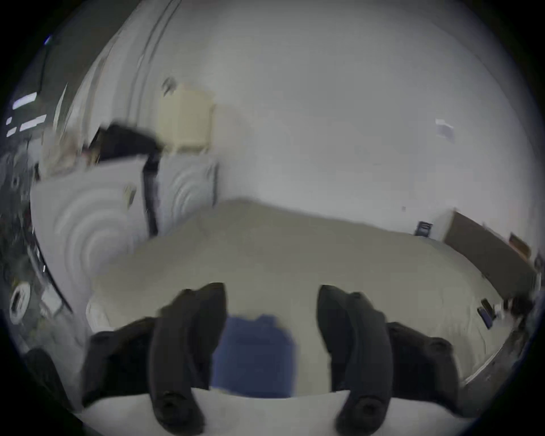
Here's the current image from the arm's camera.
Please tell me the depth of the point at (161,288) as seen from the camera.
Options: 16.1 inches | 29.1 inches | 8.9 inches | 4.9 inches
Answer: 16.1 inches
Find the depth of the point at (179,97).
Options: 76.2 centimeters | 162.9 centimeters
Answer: 76.2 centimeters
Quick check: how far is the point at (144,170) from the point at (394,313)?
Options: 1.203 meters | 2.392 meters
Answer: 1.203 meters
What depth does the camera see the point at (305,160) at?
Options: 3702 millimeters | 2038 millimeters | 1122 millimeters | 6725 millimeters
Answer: 1122 millimeters
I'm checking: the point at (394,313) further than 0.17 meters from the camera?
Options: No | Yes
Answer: Yes
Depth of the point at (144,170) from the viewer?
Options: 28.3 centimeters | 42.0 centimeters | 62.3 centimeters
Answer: 62.3 centimeters
